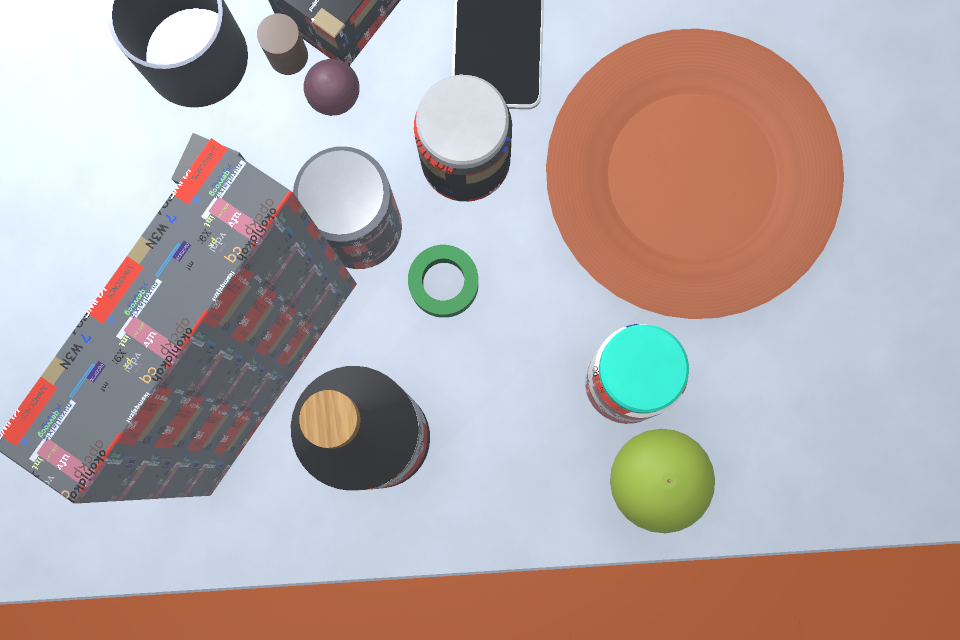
> How far does the camera sit from the jar @ (637, 374)? (Unit: centimetres)
83.6
> How far does the camera sit from the ball @ (331, 87)? (Unit: centimetres)
94.3
> How far does the camera sit from the box @ (183, 343)? (Unit: centimetres)
64.6
> How far does the camera sit from the can @ (350, 205)? (Unit: centimetres)
84.9
> How far does the camera sit from the surface at (259, 405)? (Unit: centimetres)
90.8
> How far does the camera sit from the surface at (294, 431)? (Unit: centimetres)
75.8
